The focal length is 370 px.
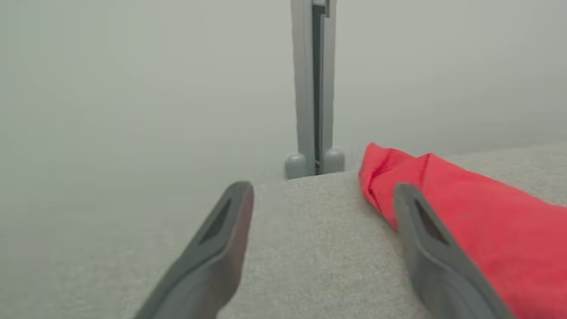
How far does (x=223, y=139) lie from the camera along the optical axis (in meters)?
0.630

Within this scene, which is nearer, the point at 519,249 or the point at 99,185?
the point at 519,249

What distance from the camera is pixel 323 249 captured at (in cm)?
27.2

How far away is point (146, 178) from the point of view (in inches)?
25.34

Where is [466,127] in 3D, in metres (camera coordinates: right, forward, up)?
(0.355, 0.679, 0.064)

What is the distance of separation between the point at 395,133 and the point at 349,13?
233 millimetres

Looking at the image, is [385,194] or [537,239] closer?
[537,239]

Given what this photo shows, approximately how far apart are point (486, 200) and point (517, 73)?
54.3 centimetres

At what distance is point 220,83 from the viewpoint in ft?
1.919

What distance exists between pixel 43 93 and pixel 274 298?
49.4 centimetres

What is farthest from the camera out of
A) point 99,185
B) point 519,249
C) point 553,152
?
point 99,185

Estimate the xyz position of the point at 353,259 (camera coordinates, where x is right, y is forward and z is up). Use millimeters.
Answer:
(50, 259, -71)

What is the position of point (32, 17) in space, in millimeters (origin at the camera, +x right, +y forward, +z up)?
(-319, 513, 181)

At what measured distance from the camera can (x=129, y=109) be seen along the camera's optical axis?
0.586 metres

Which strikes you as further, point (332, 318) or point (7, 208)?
point (7, 208)

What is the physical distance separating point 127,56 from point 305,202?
367mm

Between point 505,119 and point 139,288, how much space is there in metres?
0.697

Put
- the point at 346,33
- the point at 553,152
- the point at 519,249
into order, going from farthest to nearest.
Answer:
1. the point at 346,33
2. the point at 553,152
3. the point at 519,249

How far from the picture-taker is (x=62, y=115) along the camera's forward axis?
577 millimetres

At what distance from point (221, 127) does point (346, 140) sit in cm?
22.3

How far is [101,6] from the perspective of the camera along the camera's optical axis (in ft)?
1.694

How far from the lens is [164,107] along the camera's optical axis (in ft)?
1.942

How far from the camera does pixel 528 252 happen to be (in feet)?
0.548
